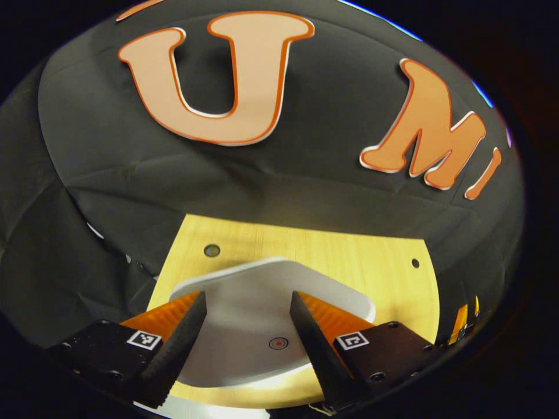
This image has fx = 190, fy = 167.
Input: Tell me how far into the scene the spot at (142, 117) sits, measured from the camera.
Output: 269 mm
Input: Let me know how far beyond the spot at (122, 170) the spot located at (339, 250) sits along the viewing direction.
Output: 344 mm
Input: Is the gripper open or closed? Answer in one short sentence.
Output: The gripper is open.
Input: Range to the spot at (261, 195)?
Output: 488 mm
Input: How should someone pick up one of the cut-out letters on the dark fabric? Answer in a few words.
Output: Gently by its edges, without bending it.
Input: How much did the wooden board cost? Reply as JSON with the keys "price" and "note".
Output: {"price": null, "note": "The photo doesn't show what the board cost."}
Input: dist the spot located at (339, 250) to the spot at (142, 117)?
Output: 778 mm
